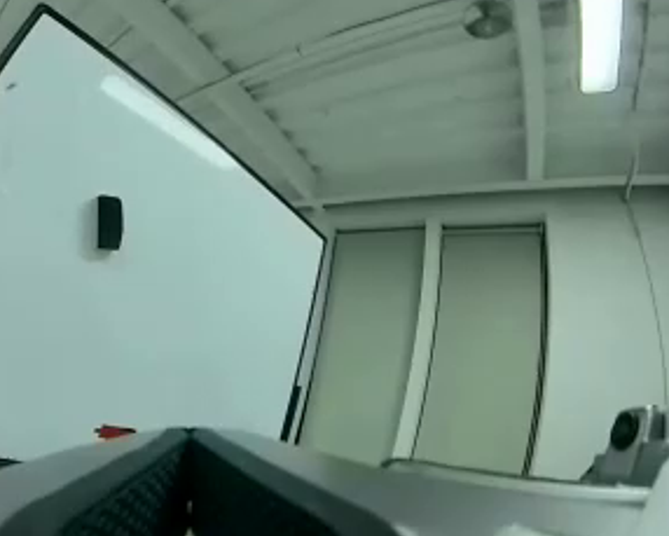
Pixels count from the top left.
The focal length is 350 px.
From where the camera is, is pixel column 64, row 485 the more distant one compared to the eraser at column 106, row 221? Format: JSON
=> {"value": false}
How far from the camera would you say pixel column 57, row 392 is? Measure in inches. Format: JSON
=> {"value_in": 17.2}
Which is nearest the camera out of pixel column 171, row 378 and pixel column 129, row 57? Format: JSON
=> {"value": "pixel column 171, row 378"}
